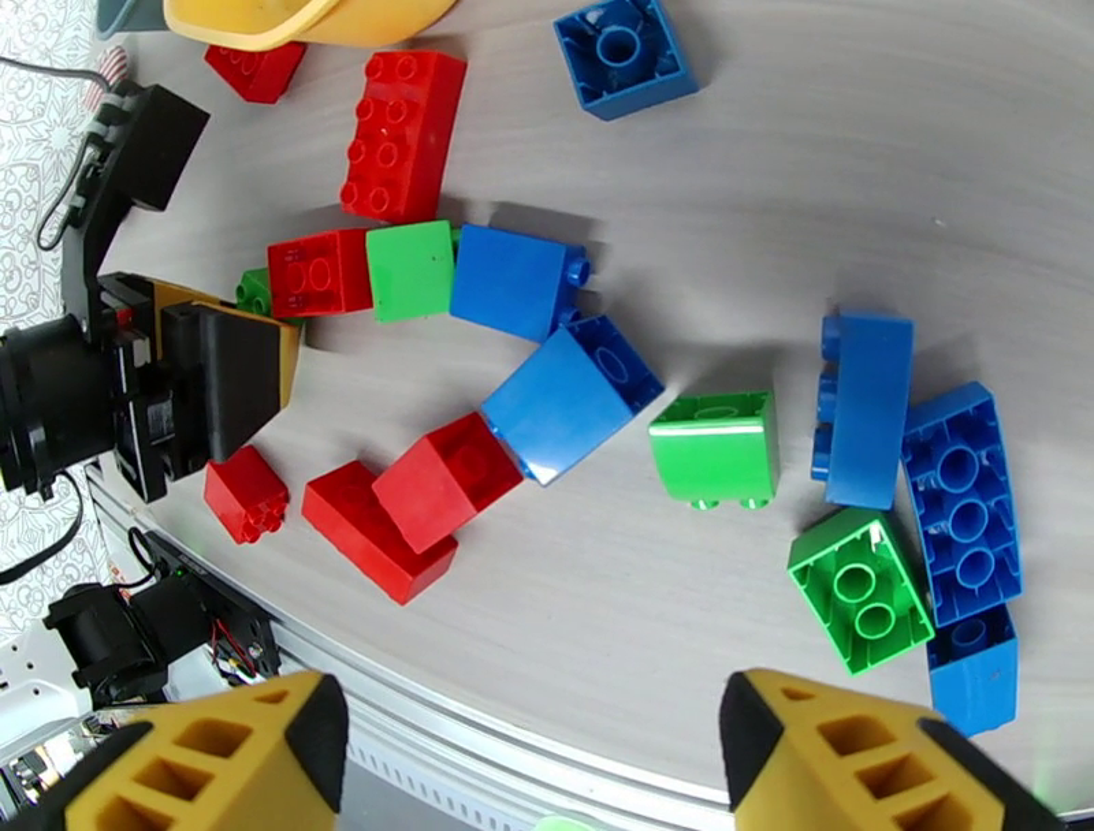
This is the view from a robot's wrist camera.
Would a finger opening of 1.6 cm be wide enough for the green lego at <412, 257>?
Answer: No
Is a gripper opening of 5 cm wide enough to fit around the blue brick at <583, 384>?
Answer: Yes
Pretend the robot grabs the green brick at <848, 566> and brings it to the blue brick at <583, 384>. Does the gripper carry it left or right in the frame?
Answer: Left
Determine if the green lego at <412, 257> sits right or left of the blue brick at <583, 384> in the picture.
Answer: Left
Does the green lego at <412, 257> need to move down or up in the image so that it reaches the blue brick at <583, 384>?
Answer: Down
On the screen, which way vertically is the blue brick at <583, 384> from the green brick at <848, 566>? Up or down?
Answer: Up
